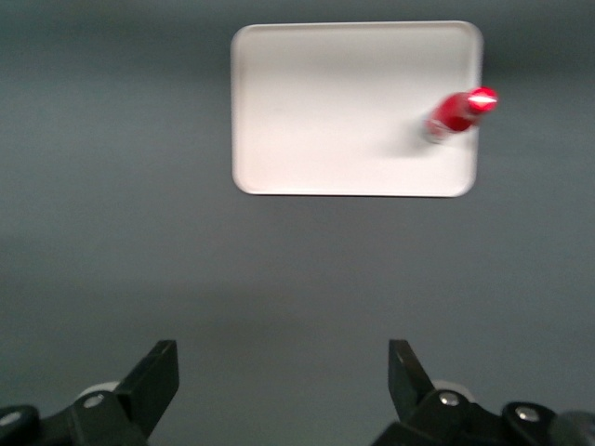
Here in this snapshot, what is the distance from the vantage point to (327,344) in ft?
1.98

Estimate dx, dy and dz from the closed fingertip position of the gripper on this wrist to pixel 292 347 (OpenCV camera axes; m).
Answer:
(-0.006, 0.157, 0.453)

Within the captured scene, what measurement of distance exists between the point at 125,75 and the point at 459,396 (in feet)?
2.17

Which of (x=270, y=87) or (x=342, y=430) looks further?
(x=342, y=430)

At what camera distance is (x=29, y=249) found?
0.62m

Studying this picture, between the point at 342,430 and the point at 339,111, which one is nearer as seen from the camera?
the point at 339,111

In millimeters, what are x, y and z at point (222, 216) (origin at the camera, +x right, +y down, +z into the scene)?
(-131, -11, 596)

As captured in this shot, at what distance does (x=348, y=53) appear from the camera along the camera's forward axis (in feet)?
1.84

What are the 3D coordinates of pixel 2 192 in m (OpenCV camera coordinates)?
(-0.517, -0.053, 0.613)

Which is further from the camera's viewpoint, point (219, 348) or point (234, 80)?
point (219, 348)

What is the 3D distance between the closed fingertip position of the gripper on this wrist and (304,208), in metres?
0.44

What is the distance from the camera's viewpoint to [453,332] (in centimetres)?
59.2

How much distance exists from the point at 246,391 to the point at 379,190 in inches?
16.22

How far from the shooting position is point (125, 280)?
24.19 inches

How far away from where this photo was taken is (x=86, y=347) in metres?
0.63

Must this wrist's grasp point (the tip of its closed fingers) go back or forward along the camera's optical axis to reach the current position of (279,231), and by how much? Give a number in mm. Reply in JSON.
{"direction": "forward", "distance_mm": 438}

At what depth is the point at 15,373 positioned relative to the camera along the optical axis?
0.64 m

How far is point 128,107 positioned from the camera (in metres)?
0.59

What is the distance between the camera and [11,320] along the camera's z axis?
632mm

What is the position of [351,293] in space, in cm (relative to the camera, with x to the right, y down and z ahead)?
(8.3, 11.6, 59.5)

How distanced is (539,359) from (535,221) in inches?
9.05

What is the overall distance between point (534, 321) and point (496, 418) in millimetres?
599

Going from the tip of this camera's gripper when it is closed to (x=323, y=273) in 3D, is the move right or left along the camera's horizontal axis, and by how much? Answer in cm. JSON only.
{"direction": "right", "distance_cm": 4.7}

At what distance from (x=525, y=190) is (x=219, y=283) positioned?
521 mm

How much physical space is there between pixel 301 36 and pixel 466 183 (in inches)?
13.81
